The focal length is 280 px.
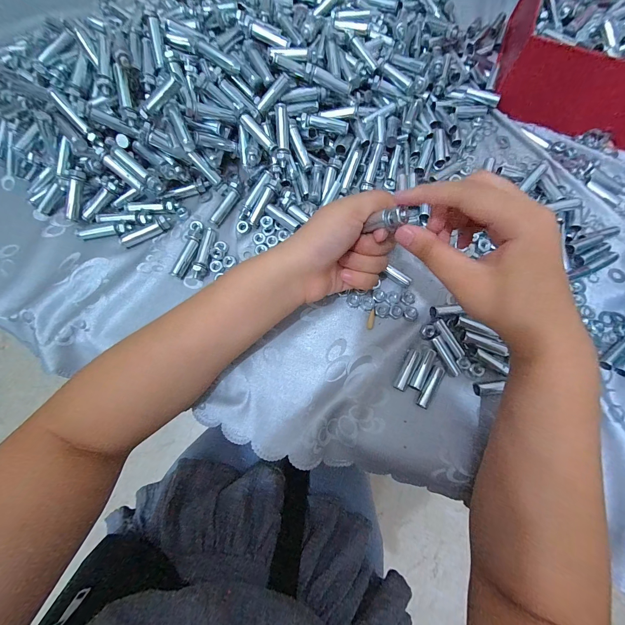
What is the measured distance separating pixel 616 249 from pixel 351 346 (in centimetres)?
30.4

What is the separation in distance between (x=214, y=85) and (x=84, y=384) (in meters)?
0.298

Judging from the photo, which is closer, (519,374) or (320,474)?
(519,374)

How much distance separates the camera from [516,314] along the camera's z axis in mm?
164

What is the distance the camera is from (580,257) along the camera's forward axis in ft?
0.937

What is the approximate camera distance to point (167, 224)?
0.292m

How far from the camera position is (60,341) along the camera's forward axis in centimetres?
26.5

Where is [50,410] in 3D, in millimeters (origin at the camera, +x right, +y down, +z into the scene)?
(-196, 73, 210)

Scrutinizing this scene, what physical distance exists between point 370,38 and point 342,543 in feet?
1.987

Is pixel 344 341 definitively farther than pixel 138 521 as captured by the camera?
No

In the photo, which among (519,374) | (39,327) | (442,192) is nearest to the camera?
(442,192)

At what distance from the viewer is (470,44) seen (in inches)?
14.21

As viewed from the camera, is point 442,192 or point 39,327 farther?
point 39,327

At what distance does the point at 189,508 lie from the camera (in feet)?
1.175

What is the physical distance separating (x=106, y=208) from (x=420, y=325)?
342mm

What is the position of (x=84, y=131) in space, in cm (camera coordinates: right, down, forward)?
(-21.3, -16.9, 26.4)

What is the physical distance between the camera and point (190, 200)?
30.6 centimetres

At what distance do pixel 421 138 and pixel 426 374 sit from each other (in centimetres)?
25.9

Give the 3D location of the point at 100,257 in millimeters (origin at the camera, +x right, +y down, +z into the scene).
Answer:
(-216, -57, 288)

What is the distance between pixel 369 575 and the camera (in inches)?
13.67

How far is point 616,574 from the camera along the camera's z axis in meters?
0.222

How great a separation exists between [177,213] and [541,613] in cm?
43.5

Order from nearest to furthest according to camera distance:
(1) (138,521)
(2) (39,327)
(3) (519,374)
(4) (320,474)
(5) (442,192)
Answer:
(5) (442,192) → (3) (519,374) → (2) (39,327) → (1) (138,521) → (4) (320,474)
